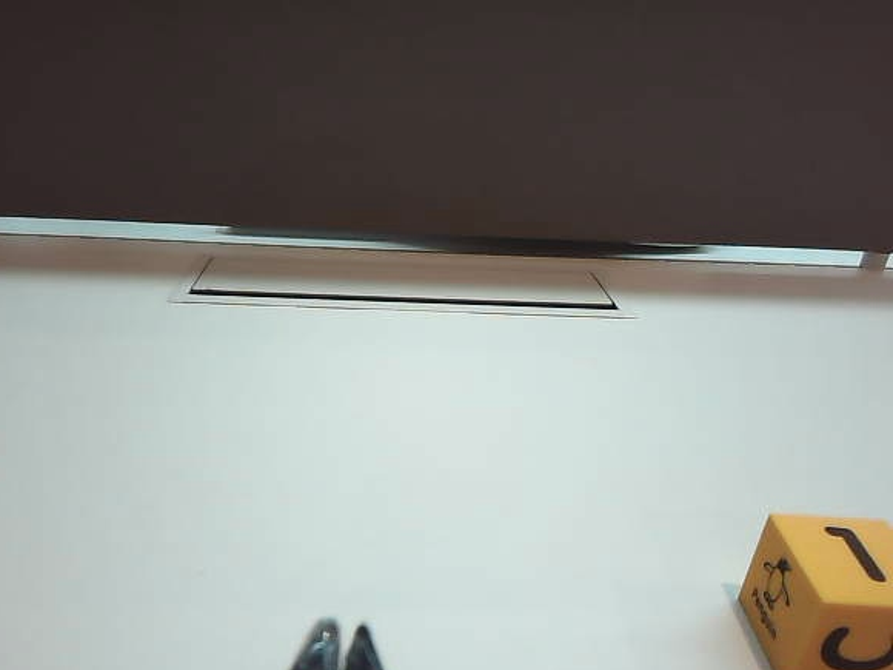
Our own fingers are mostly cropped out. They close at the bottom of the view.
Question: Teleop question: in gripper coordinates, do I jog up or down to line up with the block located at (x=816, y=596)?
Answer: Down

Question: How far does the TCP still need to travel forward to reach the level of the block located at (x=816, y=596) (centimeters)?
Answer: Approximately 12.6 cm

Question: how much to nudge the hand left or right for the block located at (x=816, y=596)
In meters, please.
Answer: Right by 0.159 m

